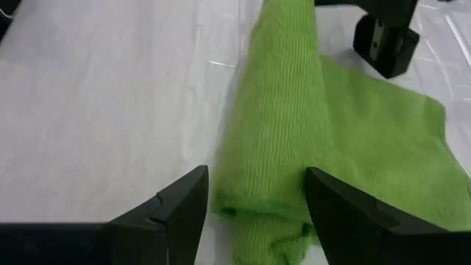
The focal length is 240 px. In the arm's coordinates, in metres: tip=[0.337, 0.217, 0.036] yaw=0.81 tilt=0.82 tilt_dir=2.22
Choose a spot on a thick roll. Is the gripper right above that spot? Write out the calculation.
Thick roll: pixel (276, 125)
Where the gripper would land: (258, 175)
Offset right in the picture ≈ 0.010 m
Offset up in the picture ≈ 0.026 m
Picture right, in the arm's axes = (cos(yaw), sin(yaw)) = (cos(0.81), sin(0.81)) = (0.689, 0.724)
Picture up, in the arm's axes = (-sin(yaw), cos(yaw)) = (-0.724, 0.689)
Move = offset right × picture right + offset up × picture up = 0.010 × (0.689, 0.724) + 0.026 × (-0.724, 0.689) = (-0.012, 0.025) m
New position = tip + move = (0.337, 0.217) + (-0.012, 0.025) = (0.325, 0.242) m
Length of the move = √((-0.012)² + 0.025²) = 0.028 m
Lined up (within 0.02 m)? 0.028 ≥ 0.02, so no
